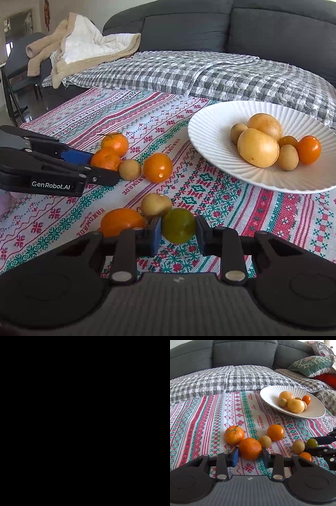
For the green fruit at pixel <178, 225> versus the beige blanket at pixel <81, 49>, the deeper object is the beige blanket.
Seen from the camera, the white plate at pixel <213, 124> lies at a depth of 253 millimetres.
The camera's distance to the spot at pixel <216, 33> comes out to 771 millimetres.
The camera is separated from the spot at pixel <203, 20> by 783 millimetres.
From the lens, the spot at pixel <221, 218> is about 168 millimetres away.
